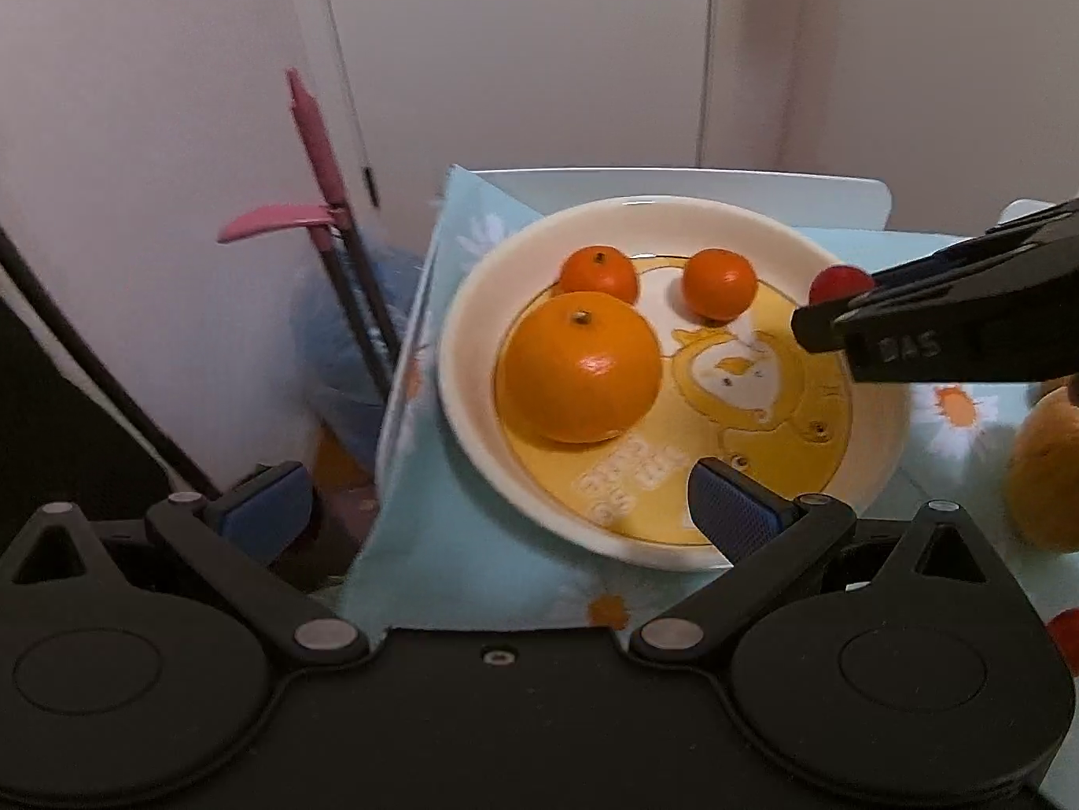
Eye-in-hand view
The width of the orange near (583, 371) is 6.0 centimetres.
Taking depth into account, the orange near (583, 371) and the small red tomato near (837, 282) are 10.5 centimetres apart.
